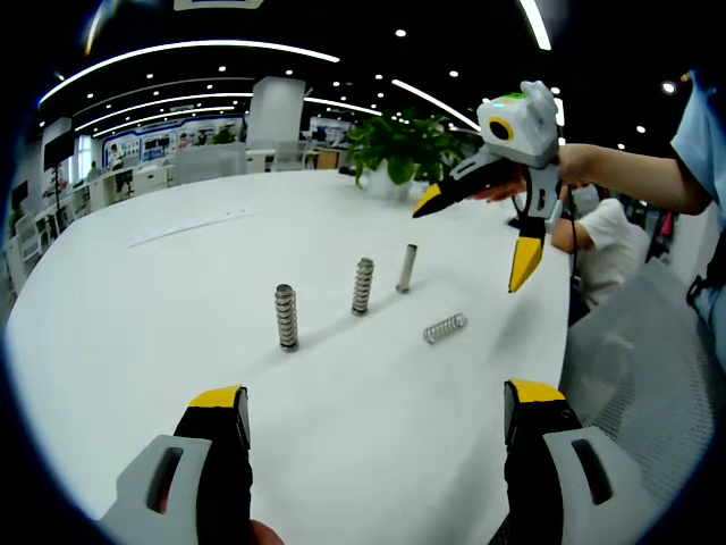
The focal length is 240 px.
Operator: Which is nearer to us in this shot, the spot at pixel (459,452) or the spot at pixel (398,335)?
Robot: The spot at pixel (459,452).
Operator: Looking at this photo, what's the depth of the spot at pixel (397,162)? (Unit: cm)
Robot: ~60.3 cm.
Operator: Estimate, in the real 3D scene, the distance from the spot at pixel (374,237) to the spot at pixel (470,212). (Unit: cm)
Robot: ~53.3 cm.
